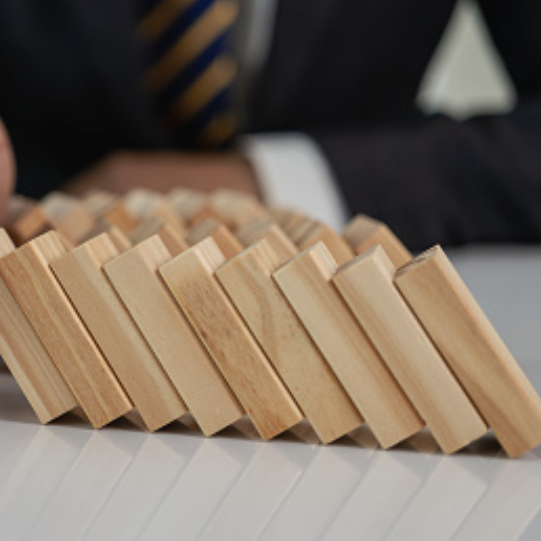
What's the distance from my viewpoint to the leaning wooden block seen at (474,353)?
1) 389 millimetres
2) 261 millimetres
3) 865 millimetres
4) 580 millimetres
4)
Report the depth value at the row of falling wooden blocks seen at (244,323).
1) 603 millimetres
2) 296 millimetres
1)
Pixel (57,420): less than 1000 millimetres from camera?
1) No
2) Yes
2)
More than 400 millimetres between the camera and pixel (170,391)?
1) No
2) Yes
2)
